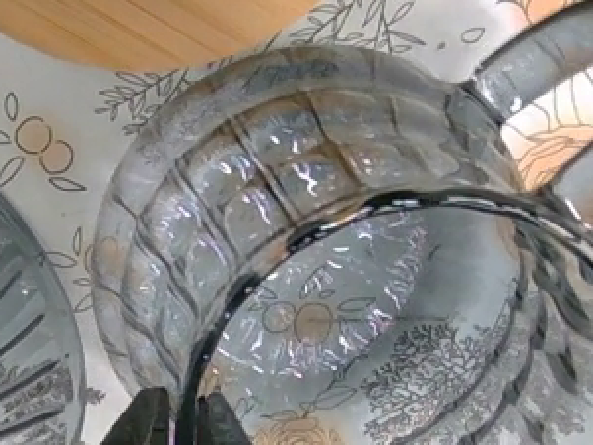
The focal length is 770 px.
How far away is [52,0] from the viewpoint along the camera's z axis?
0.165m

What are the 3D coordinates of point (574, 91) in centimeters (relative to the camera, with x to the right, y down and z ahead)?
(7.3, -3.4, 22.2)

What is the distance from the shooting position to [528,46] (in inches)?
6.79

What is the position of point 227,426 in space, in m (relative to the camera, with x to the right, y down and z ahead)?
(-0.011, 0.031, 0.116)

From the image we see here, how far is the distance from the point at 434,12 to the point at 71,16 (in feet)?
0.309

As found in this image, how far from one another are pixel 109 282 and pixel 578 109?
0.134m

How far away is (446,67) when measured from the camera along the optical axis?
213 millimetres

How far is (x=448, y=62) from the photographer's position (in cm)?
21.3

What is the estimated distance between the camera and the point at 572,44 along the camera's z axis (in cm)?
16.6

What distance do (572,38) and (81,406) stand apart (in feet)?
0.498

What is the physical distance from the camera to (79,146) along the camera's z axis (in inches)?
7.77

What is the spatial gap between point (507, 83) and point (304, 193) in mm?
66

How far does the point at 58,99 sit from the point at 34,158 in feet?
0.054

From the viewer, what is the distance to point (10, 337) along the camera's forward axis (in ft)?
0.662

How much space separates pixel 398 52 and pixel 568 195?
0.081m

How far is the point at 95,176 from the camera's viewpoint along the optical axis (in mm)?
199

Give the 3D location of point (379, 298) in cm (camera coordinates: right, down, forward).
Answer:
(2.0, 1.9, 19.3)

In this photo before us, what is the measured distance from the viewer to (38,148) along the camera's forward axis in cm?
19.5

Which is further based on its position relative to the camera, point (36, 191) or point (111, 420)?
point (36, 191)
